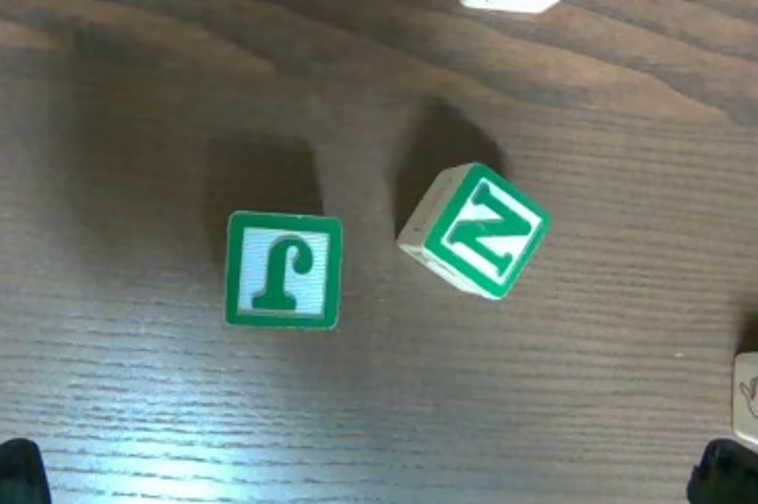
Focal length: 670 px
Is the green block at pixel 286,248 more than 40 mm in width? (Y/N)
N
distance from camera to the green block at pixel 286,248?
178 mm
